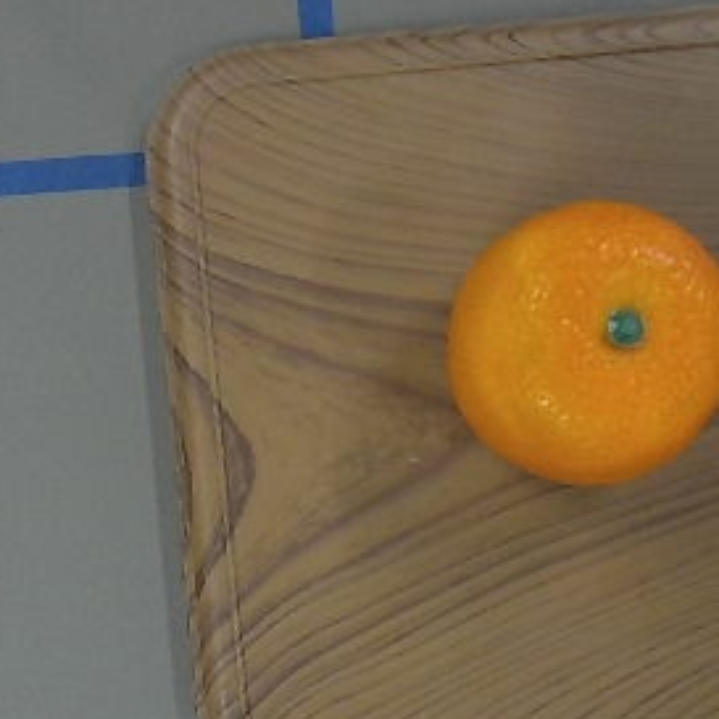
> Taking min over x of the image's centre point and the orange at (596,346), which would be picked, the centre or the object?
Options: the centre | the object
the centre
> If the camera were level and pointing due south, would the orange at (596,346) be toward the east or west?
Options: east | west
west
